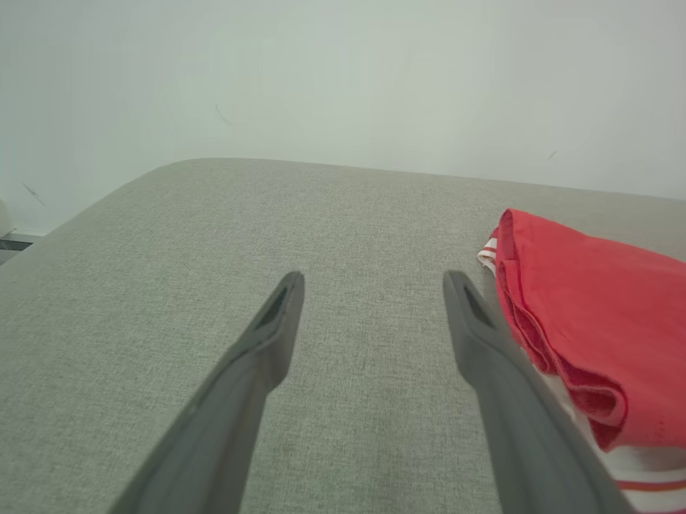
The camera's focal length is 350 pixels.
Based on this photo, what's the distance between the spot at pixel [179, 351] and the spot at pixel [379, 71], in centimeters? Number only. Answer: 53.2
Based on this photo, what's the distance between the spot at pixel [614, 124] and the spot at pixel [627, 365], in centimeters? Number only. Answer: 59.1
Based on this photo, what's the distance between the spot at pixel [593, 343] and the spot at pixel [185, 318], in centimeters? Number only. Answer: 24.6
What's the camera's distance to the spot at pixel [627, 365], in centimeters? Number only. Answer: 14.9
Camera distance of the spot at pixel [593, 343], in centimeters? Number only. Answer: 17.1
